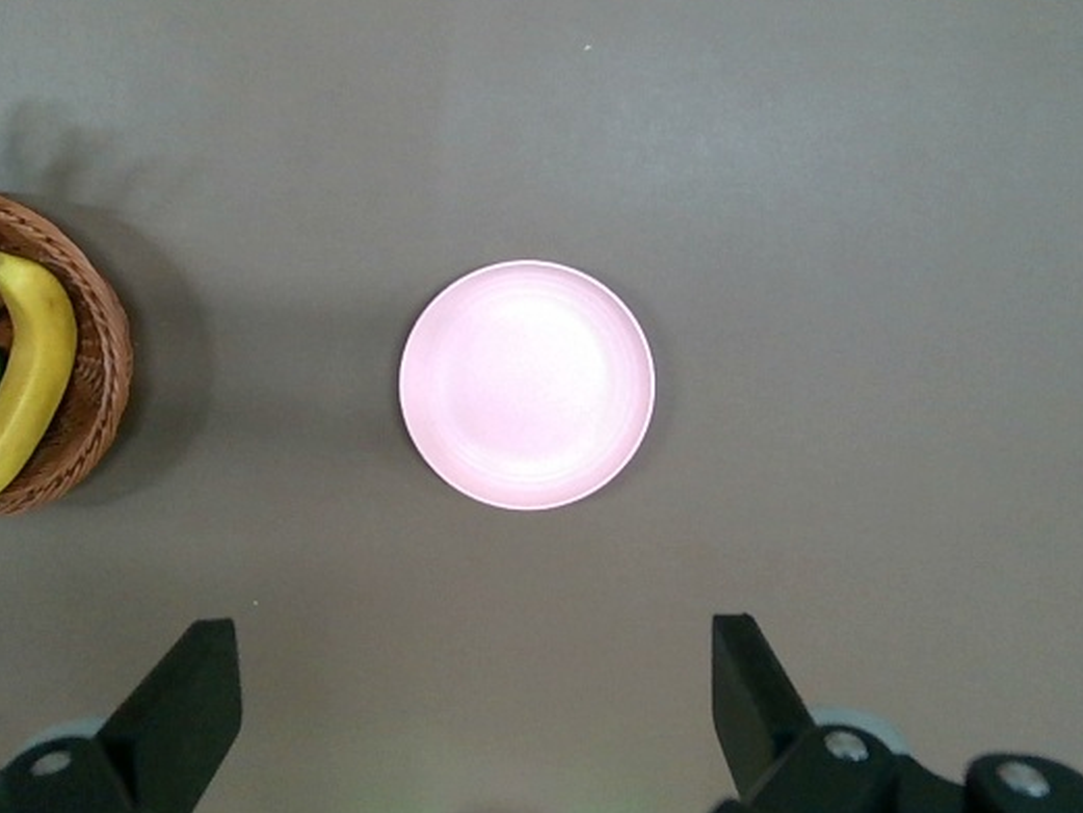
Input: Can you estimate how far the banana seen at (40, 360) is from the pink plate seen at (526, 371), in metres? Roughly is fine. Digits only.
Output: 0.36
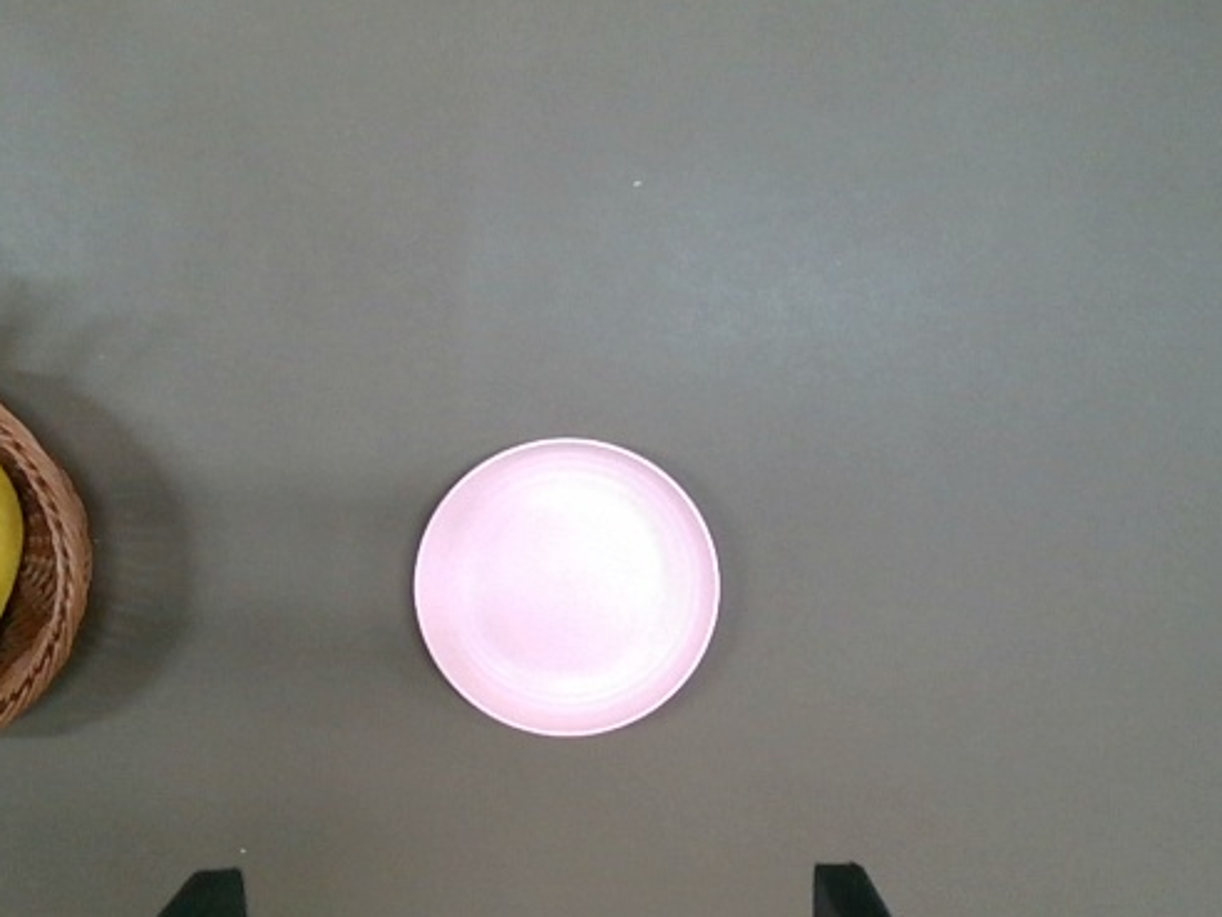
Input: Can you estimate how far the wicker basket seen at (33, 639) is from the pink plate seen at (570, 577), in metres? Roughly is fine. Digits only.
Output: 0.35
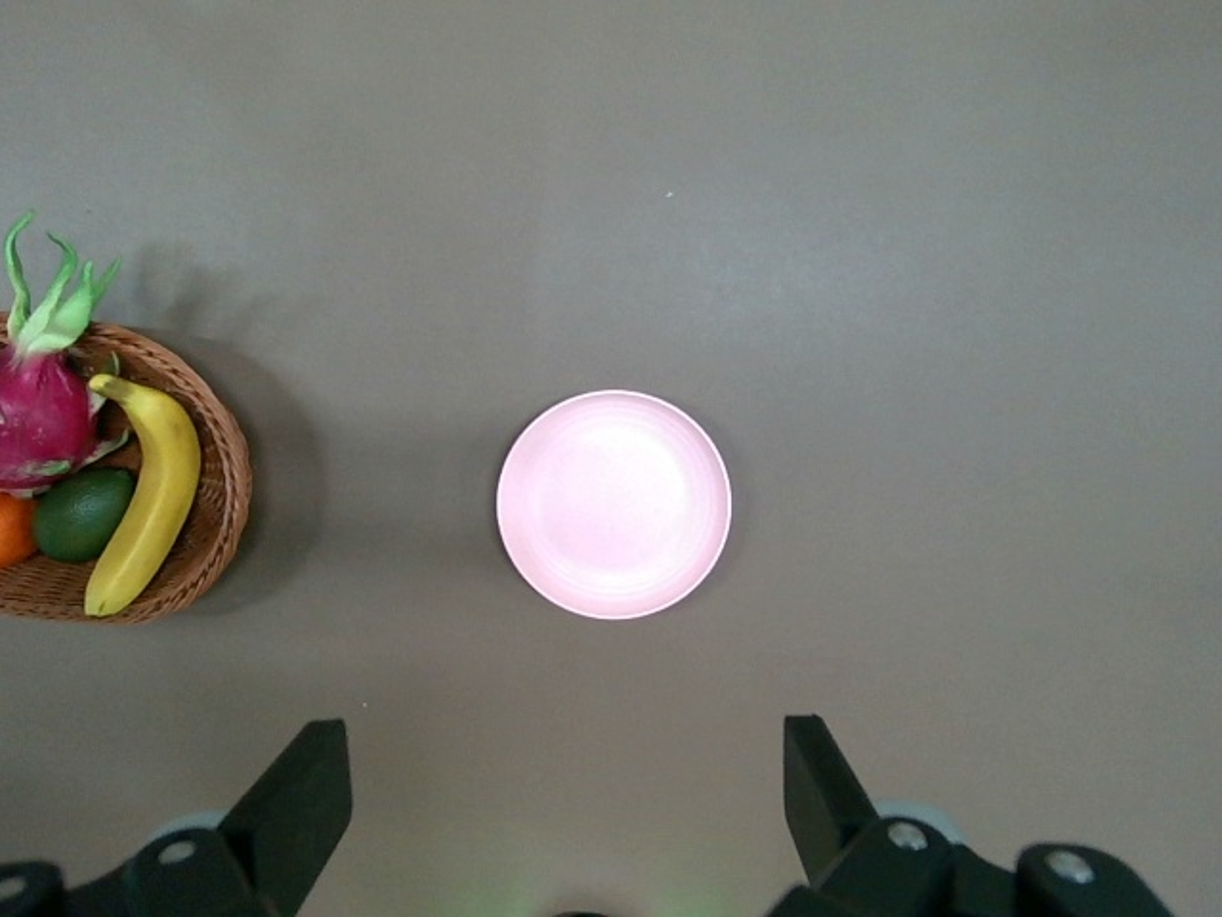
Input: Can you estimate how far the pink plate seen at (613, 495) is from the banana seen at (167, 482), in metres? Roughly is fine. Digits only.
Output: 0.36
